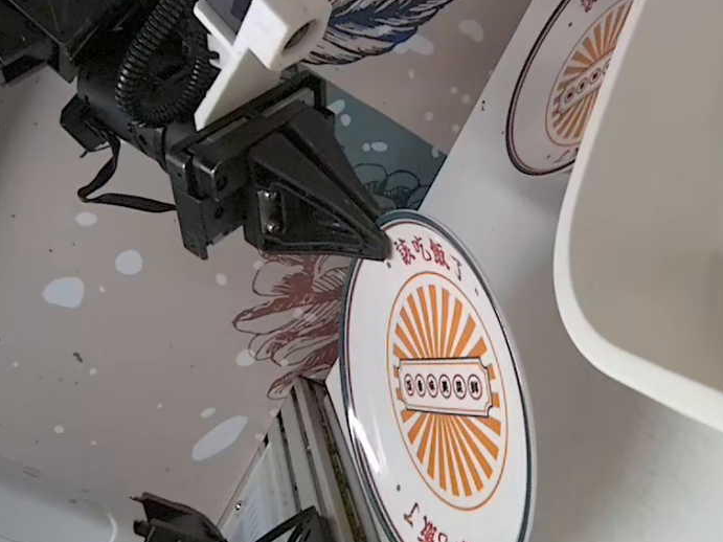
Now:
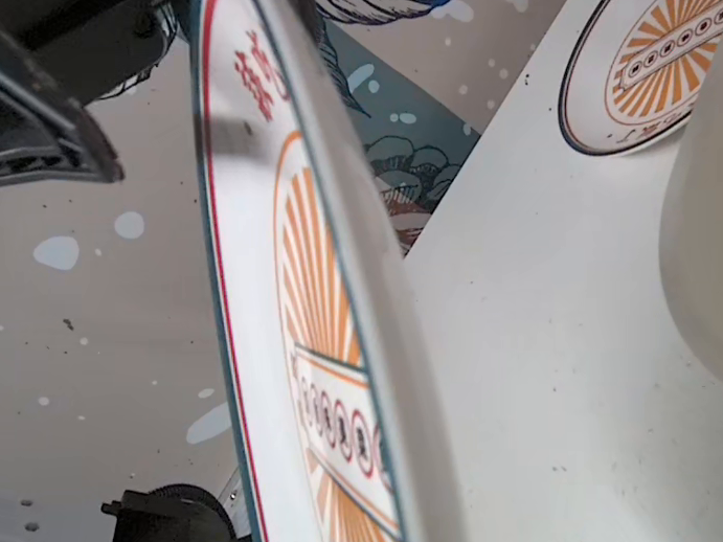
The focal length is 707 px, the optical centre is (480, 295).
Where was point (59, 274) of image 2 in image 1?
[66, 311]
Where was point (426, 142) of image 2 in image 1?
[398, 167]
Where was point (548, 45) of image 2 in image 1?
[500, 72]
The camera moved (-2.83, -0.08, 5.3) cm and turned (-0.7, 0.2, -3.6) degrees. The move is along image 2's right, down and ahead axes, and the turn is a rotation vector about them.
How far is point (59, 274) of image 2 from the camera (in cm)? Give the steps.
Match in image 1: (66, 311)
Lens distortion: small
Without the rotation = (66, 311) rotated by (0.7, -0.2, 3.6) degrees = (63, 276)
Disparity in x = 63 - 59 = 4 px, too small to triangulate
Depth by eye ≈ 60.3 cm
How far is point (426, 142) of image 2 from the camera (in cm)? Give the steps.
Match in image 1: (398, 167)
Lens distortion: small, but non-square pixels can throw off triangulation
Depth by eye ≈ 66.9 cm
